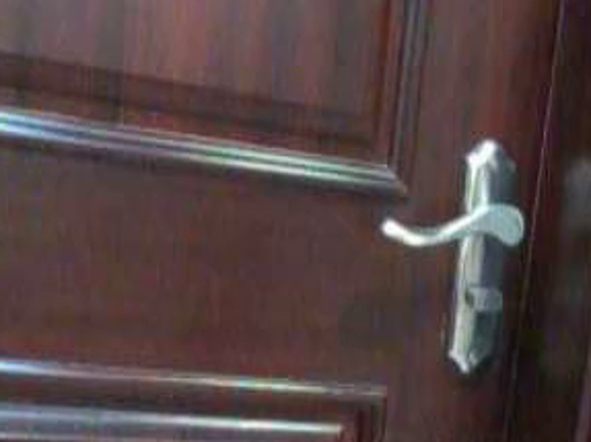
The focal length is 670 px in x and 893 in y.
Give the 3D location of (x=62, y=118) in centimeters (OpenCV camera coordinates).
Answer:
(-17.0, -5.6, 50.3)

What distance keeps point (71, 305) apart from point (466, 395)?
1.108 ft

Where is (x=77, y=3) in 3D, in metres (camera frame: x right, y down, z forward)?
(-0.157, -0.117, 0.499)

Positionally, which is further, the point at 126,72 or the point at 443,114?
the point at 443,114

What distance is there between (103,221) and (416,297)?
0.259 meters

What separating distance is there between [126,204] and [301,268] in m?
0.142

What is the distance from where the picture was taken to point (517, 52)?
567 millimetres

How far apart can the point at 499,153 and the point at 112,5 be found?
32.0 cm

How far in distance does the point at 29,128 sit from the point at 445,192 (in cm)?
32.8

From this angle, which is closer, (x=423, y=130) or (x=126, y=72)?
(x=126, y=72)

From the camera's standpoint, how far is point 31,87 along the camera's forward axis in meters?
0.498

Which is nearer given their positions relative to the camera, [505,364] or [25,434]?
[25,434]

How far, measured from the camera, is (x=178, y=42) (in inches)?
20.27

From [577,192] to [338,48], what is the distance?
0.683 ft

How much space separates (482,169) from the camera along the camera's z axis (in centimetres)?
56.3

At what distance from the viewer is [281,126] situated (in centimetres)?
53.5

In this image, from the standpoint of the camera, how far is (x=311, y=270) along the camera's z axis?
0.548 m

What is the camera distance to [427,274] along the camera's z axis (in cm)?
56.7

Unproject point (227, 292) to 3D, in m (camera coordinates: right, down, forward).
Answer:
(-0.054, 0.044, 0.536)

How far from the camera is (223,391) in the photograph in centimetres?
54.3

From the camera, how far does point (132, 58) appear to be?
50.9 cm
